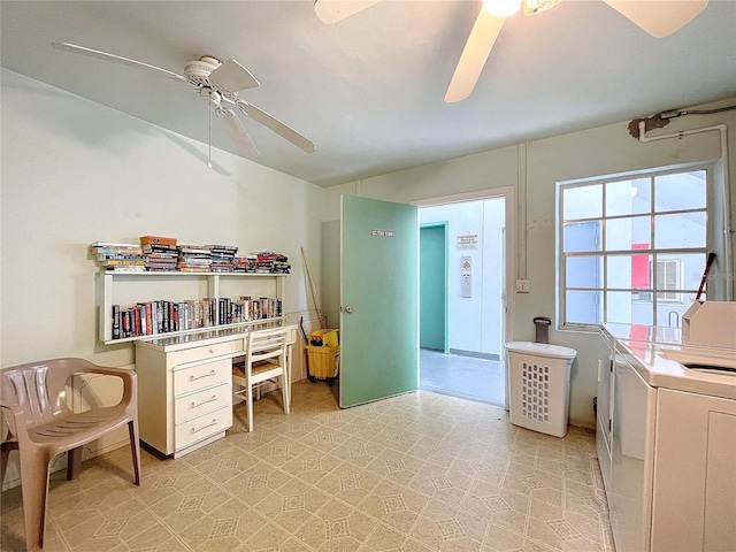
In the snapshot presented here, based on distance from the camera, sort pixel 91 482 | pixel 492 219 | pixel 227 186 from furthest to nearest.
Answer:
1. pixel 492 219
2. pixel 227 186
3. pixel 91 482

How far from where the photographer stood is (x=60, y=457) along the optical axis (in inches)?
75.4

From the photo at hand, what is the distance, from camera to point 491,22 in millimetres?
1103

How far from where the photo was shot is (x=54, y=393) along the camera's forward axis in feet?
5.86

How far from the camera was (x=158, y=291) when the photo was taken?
2.43 metres

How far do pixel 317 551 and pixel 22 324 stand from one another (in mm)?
2114

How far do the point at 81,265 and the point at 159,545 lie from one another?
176cm

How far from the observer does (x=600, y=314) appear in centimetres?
254

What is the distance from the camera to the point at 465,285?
4680 millimetres

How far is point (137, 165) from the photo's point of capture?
231cm

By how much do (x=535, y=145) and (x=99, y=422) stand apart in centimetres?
370

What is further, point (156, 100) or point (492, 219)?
point (492, 219)

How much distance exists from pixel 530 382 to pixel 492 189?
174cm

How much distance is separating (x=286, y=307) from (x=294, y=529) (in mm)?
2338

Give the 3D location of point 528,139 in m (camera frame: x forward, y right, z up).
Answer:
(2.63, 1.41, 1.20)

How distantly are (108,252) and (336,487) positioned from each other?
2115 millimetres

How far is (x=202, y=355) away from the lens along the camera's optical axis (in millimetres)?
2174

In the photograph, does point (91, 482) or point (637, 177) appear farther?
point (637, 177)

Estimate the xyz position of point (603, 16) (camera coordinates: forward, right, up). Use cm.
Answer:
(134, 105, 116)

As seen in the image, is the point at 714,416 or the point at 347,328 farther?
the point at 347,328

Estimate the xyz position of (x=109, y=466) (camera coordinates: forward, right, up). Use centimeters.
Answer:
(196, -169, -125)

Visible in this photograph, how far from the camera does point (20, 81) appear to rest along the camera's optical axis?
178 cm

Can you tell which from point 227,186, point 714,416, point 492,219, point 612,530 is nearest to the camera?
point 714,416
